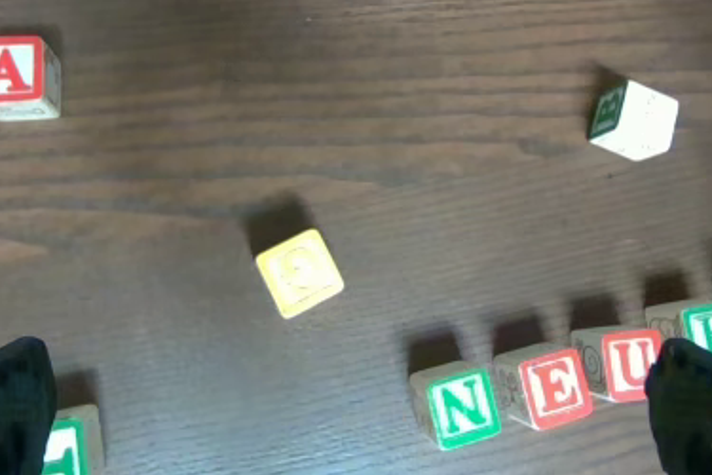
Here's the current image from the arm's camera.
The straight-line distance between the gripper tips and the yellow-faced cube at <300, 276> is 17.6 cm.
The left/right displacement of the pale cube at <635, 111> relative to the tool tip is 14.8 cm right.
Along the gripper's pointing direction, the pale cube at <635, 111> lies ahead of the fingertips by 22.2 cm.
